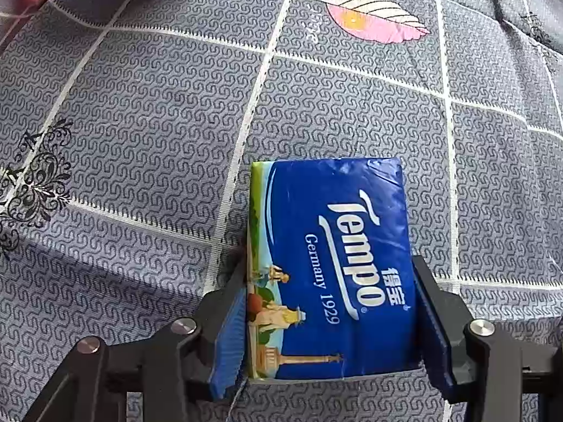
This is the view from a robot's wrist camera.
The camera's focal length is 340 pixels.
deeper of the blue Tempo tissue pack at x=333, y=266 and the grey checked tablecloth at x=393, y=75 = the grey checked tablecloth
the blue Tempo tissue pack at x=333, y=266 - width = 5.1 centimeters
